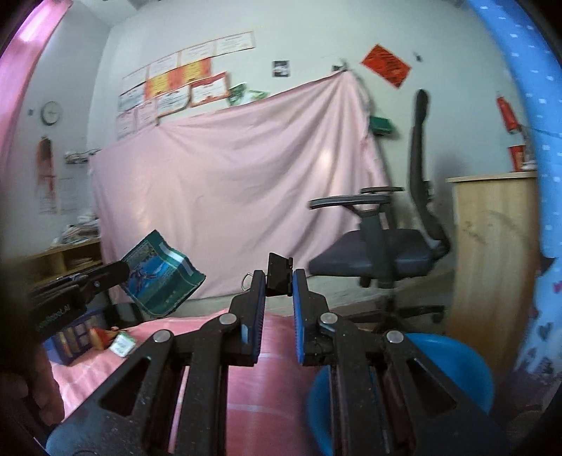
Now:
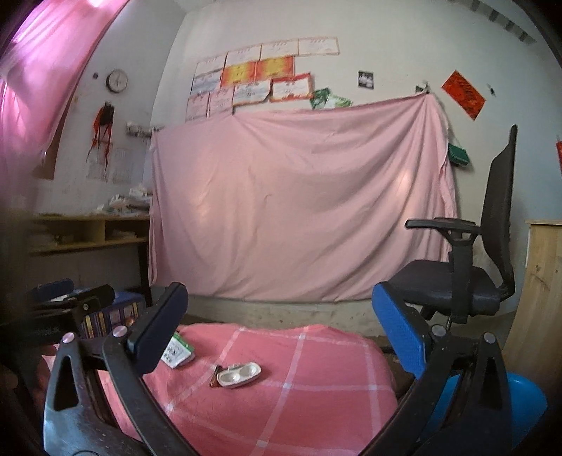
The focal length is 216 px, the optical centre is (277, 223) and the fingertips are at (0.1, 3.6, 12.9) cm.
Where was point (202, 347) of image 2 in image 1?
[143, 339]
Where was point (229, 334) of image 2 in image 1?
[162, 325]
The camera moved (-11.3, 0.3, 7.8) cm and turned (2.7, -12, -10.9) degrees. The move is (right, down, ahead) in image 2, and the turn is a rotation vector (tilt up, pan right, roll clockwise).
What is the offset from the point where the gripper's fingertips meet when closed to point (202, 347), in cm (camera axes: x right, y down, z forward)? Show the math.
In image 1: (143, 339)
Lens distortion: too large to triangulate
Estimated depth ≈ 28.8 cm
Right of the camera ≈ -11.9 cm
Down from the camera ≈ 19.6 cm
Offset = (right, down, depth) - fingertips = (-11.9, 19.6, 28.8) - (0.1, 3.6, 12.9) = (-12.0, 16.0, 15.9) cm
Between the fingers? no
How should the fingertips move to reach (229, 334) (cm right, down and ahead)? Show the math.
In image 1: (162, 325)
Lens distortion: too large to triangulate
Estimated depth ≈ 32.3 cm
Right of the camera ≈ -7.9 cm
Down from the camera ≈ 18.6 cm
Offset = (right, down, depth) - fingertips = (-7.9, 18.6, 32.3) - (0.1, 3.6, 12.9) = (-8.0, 15.0, 19.4) cm
Between the fingers? no
